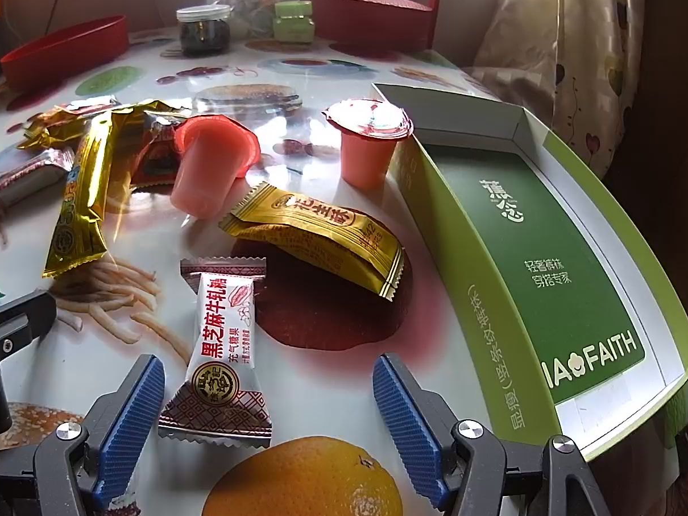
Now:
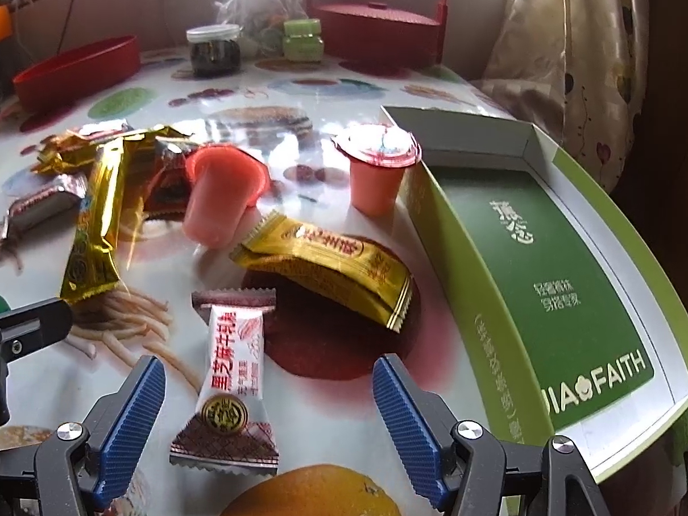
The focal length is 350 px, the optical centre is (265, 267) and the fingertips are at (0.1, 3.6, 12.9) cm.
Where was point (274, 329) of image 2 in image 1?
[265, 297]
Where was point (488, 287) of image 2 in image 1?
[484, 263]
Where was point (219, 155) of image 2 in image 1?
[209, 125]
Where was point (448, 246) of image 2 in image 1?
[441, 220]
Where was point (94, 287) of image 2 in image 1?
[80, 257]
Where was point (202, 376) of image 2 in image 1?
[191, 345]
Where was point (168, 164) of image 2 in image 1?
[157, 136]
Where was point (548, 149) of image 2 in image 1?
[539, 132]
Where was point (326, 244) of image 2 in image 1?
[317, 213]
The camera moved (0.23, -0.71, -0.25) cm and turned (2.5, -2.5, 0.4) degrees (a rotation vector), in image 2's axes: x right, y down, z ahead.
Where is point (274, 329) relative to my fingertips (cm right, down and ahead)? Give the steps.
In image 1: (265, 297)
Lens distortion: small
Without the rotation = (265, 297) rotated by (-2.5, 2.5, -0.4) degrees = (281, 312)
Shift in y = 312 − 329 = -17 px
Pixels from centre = 312 − 267 = 45 px
Depth = (focal length × move down − pixels from centre × move ahead) / shift = (350 × (-0.71) − 45 × (-0.25)) / (-17) = (-248.5 − (-11.25)) / (-17) = -237.25 / (-17) = 14.0 cm
Right of the camera = (x − centre x) × depth / focal length = (274 − 265) × 14.0 / 350 = 0.4 cm
Down from the camera = (y − centre y) × depth / focal length = (329 − 267) × 14.0 / 350 = 2.5 cm
From the fingertips = (right, down, depth) − fingertips = (0.4, 2.5, 14.0) − (0.1, 3.6, 12.9) = (0.3, -1.1, 1.1) cm
Between the fingers? maybe
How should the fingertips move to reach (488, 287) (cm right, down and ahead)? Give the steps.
In image 1: (484, 263)
Lens distortion: too large to triangulate
Depth ≈ 11.3 cm
Right of the camera ≈ 8.4 cm
Down from the camera ≈ 0.8 cm
From the fingertips = (right, down, depth) − fingertips = (8.4, 0.8, 11.3) − (0.1, 3.6, 12.9) = (8.3, -2.8, -1.6) cm
Between the fingers? no
